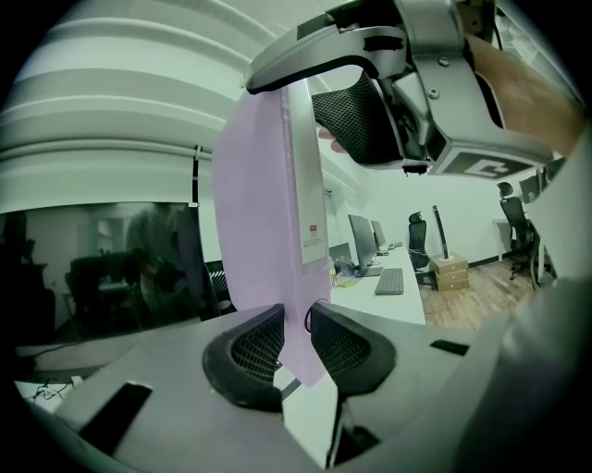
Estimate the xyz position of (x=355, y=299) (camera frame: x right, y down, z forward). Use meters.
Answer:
(0.281, 0.306, 0.609)

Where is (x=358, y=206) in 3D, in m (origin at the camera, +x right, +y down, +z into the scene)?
(1.136, -0.557, 2.437)

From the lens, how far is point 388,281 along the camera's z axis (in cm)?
66.6

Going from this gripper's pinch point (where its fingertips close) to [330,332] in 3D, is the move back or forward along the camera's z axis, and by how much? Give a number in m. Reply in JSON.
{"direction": "back", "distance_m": 0.028}

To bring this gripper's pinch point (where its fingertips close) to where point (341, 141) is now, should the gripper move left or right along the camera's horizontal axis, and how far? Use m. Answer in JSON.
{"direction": "right", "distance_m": 0.031}

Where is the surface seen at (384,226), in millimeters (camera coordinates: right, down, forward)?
(1657, -183, 2401)

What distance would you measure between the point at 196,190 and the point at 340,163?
5.930 ft

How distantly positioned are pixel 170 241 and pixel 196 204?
0.12m

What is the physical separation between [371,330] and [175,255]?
0.38 meters

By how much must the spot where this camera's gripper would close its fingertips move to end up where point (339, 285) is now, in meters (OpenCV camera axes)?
(0.264, 0.269, 0.747)

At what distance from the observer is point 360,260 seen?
0.77 metres

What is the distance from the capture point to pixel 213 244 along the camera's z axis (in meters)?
0.72

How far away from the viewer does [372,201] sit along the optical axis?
2.52m

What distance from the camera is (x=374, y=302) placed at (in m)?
0.53

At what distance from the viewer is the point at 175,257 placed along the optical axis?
0.26m

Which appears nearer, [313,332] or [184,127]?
[313,332]

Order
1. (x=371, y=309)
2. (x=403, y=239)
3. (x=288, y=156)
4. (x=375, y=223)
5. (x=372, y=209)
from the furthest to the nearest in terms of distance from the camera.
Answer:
(x=372, y=209), (x=403, y=239), (x=375, y=223), (x=371, y=309), (x=288, y=156)

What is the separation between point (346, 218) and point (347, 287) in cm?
130.6

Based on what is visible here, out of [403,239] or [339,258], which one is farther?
[403,239]

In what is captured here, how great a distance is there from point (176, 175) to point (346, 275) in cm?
132.0

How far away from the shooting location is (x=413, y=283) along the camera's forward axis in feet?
1.88

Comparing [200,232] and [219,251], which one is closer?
[200,232]

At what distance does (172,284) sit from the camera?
0.806 feet

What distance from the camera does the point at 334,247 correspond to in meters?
1.16

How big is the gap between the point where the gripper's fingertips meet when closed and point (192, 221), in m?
0.35

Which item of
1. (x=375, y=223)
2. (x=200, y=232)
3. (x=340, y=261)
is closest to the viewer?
(x=200, y=232)

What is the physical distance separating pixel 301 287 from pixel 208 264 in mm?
377
